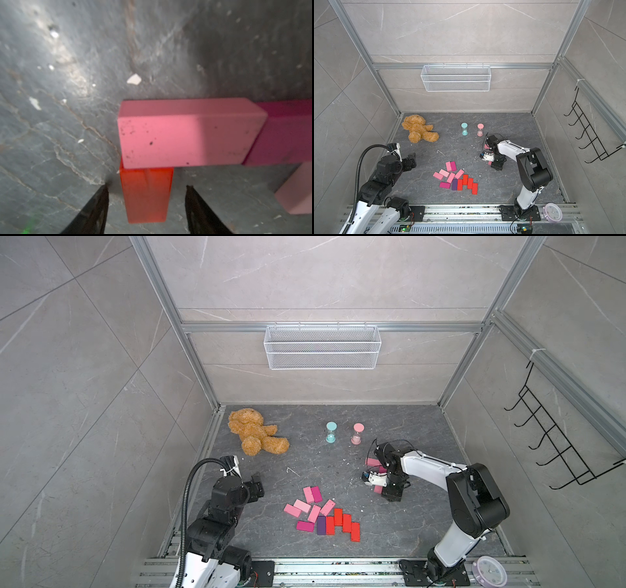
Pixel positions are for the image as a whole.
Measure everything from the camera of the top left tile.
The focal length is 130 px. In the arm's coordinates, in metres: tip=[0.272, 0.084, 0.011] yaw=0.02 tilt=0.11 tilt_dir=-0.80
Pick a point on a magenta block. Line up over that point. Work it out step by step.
Magenta block: at (300, 133)
Spot straight below the gripper: (149, 185)
Offset right in the picture ≈ 0.067 m
Offset up in the picture ≈ 0.056 m
Picture right, in the arm's axes = (cos(yaw), sin(yaw)) = (cos(0.02), sin(0.02)) = (1.000, 0.020)
Picture up, in the arm's axes = (-sin(yaw), cos(yaw)) = (-0.020, 1.000)
Move = offset right · picture right + offset up · picture up = 0.067 · (1.000, 0.020) + 0.056 · (-0.020, 1.000) = (0.066, 0.057) m
New position = tip + move = (0.272, 0.084) + (0.066, 0.057) = (0.338, 0.141) m
Distance to move = √(0.066² + 0.057²) = 0.087 m
Lined up before moving (within 0.02 m)? 0.087 ≥ 0.02, so no
